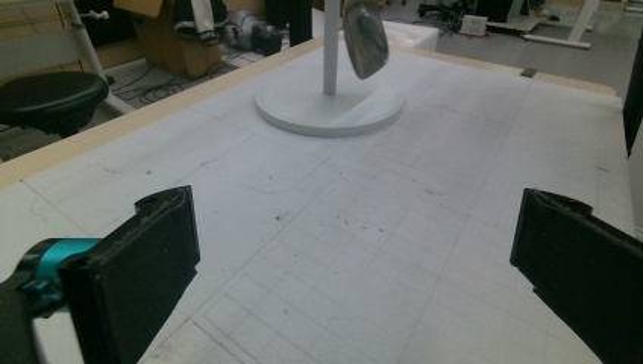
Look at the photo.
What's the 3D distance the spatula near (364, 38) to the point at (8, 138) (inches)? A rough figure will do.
75
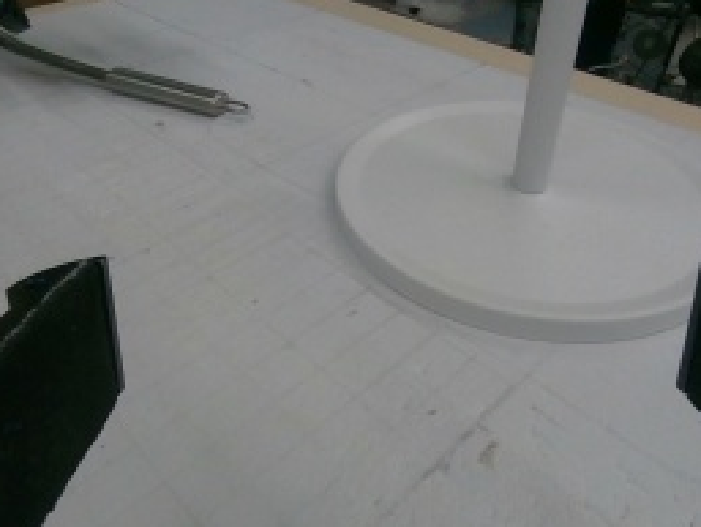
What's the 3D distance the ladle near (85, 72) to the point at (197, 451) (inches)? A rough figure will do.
14
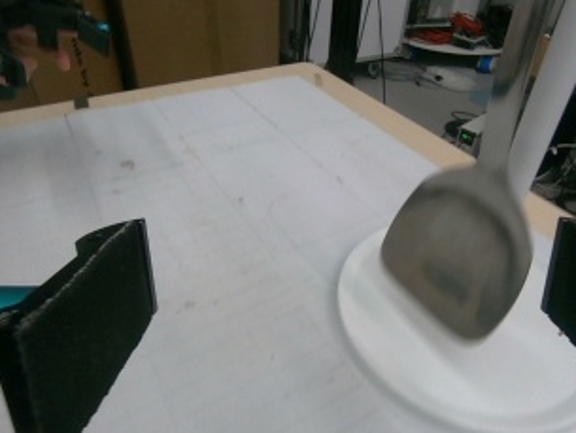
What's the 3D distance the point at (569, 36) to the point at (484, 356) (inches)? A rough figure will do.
8
